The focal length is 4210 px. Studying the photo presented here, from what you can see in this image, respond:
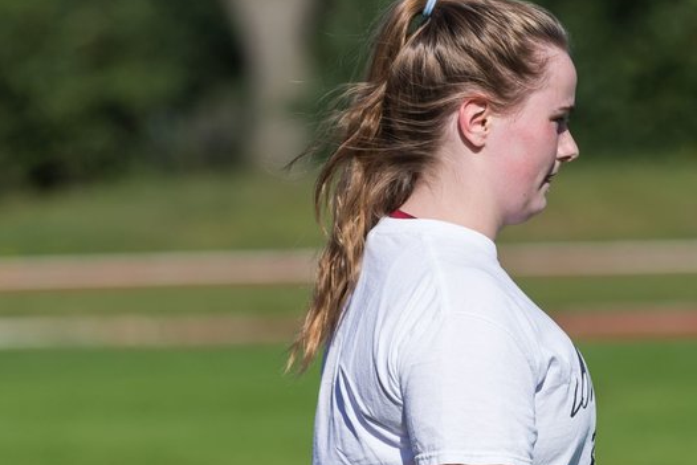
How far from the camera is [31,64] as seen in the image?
77488mm

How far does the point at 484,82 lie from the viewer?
19.6 feet

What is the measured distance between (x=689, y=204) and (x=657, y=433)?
3682 centimetres

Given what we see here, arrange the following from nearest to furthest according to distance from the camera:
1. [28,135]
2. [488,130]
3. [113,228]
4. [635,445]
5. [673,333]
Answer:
[488,130] < [635,445] < [673,333] < [113,228] < [28,135]

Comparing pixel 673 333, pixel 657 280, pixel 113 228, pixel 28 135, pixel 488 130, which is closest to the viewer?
pixel 488 130

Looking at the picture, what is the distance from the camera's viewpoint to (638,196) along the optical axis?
2542 inches

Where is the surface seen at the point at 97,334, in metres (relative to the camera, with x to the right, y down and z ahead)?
(-2.50, 1.02, 42.01)

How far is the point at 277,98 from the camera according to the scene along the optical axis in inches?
2850

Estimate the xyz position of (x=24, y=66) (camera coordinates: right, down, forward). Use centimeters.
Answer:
(-593, -303, 7718)

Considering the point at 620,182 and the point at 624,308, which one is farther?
the point at 620,182

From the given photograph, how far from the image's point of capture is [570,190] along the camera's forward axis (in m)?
65.1

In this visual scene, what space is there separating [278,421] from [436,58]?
2310 centimetres

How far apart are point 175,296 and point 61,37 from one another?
101 feet

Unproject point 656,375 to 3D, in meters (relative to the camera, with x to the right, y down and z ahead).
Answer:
(2.44, 1.13, 33.29)

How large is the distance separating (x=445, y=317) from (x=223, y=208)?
2316 inches

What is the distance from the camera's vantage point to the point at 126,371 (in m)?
35.4

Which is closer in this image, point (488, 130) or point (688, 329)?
point (488, 130)

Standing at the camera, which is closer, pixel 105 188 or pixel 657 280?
pixel 657 280

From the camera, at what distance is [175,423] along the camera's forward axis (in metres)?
29.1

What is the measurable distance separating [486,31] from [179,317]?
3947 centimetres

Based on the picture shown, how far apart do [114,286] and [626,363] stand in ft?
57.5

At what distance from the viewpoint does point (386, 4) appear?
6859mm

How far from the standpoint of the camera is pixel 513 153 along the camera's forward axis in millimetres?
6050
